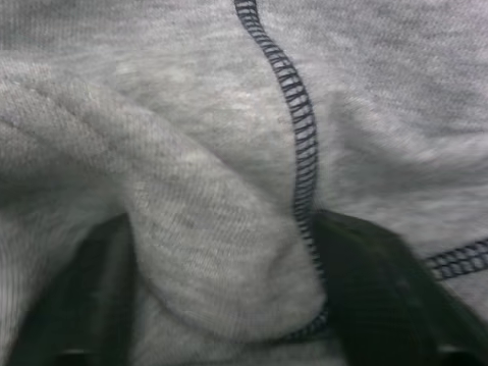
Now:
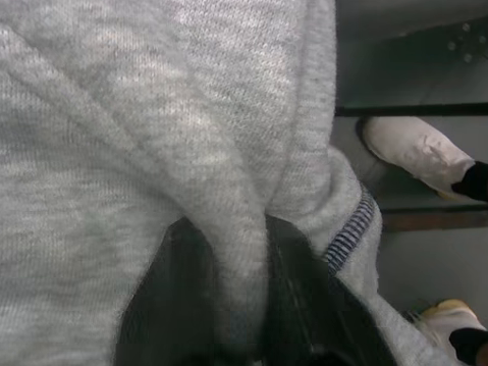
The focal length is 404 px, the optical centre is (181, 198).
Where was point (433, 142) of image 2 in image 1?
out of view
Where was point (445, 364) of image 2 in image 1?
out of view
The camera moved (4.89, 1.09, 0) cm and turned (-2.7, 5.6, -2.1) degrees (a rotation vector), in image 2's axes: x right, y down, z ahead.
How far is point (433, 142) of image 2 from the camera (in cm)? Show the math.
In image 1: out of view, so can't triangulate
Estimated depth ≈ 66.0 cm
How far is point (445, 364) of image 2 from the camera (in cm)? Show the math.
In image 1: out of view, so can't triangulate
Estimated depth ≈ 10.5 cm
